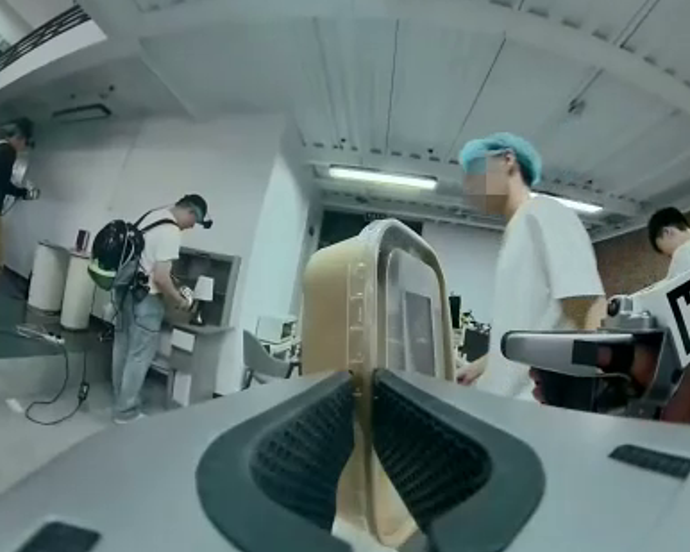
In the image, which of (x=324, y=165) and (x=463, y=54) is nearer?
(x=463, y=54)

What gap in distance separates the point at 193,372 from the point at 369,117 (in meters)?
3.066

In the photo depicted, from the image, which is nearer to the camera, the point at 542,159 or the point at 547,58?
the point at 547,58

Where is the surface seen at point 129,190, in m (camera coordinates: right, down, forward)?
(-2.776, -1.013, 2.864)

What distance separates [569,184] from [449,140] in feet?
7.350

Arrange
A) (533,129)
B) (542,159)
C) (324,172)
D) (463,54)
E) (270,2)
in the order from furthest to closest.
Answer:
(324,172) > (542,159) > (533,129) > (463,54) > (270,2)

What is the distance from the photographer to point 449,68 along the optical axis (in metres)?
1.797

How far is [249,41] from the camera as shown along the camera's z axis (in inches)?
70.26

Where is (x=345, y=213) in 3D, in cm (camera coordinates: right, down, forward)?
(1.1, -127.7, 540.8)

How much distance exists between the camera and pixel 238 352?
98.53 inches

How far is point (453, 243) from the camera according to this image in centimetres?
515.6

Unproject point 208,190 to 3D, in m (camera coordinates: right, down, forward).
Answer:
(-1.506, -0.905, 2.700)

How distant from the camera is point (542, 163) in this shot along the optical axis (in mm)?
2881

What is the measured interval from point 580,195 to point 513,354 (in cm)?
486.5

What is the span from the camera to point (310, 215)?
4744 millimetres

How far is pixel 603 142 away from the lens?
2083 mm

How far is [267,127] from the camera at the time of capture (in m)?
2.738

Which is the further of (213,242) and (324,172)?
(324,172)

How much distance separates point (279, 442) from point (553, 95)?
3.043 metres

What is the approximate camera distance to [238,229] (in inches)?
102.23

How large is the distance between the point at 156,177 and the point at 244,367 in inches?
96.87

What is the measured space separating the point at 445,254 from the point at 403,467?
215.31 inches

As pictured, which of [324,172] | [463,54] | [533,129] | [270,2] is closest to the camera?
[270,2]
